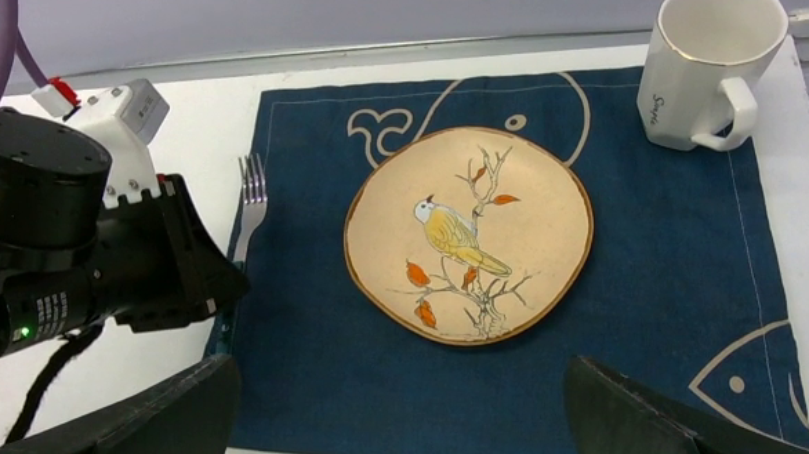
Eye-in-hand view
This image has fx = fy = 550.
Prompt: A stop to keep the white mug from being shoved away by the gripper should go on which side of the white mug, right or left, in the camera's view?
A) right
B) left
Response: A)

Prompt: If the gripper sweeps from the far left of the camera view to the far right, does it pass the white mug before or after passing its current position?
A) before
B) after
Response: B)

